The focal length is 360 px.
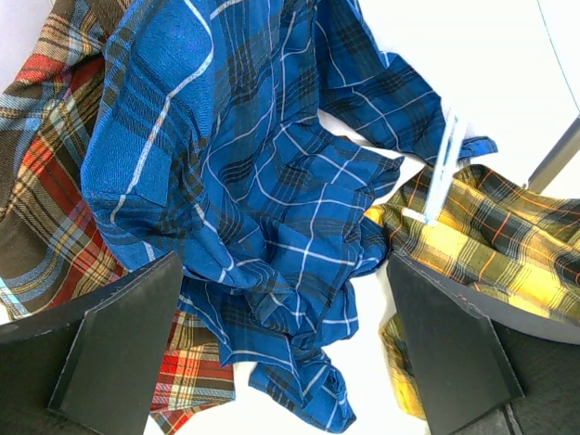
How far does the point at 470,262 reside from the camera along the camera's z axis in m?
0.482

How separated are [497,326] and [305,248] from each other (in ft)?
1.215

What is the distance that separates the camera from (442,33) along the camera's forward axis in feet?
1.696

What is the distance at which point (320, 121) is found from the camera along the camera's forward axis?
2.175ft

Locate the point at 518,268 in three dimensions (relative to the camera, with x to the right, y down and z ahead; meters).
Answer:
(0.301, 0.067, 0.472)

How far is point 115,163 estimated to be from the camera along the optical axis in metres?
0.197

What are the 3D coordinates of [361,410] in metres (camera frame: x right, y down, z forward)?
(0.085, 0.231, 0.428)

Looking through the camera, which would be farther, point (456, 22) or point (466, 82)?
point (466, 82)

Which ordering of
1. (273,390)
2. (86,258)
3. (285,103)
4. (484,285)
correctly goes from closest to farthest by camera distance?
(86,258) < (273,390) < (484,285) < (285,103)

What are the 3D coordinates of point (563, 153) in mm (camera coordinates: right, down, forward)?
(301, -70, 393)

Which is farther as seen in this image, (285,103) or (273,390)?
(285,103)

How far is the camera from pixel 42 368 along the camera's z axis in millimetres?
66

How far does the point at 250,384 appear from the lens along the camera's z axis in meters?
0.436

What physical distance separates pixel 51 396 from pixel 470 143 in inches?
26.89

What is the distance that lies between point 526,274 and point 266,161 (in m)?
0.381

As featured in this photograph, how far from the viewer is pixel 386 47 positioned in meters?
0.544

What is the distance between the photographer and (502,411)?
0.073 meters

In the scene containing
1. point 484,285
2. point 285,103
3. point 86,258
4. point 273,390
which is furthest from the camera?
point 285,103

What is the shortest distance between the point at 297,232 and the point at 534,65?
43.6 cm

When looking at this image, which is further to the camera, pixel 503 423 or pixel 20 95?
pixel 20 95

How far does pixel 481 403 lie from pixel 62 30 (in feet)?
0.839

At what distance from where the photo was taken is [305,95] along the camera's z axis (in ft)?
1.808

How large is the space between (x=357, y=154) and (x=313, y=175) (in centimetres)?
8.9
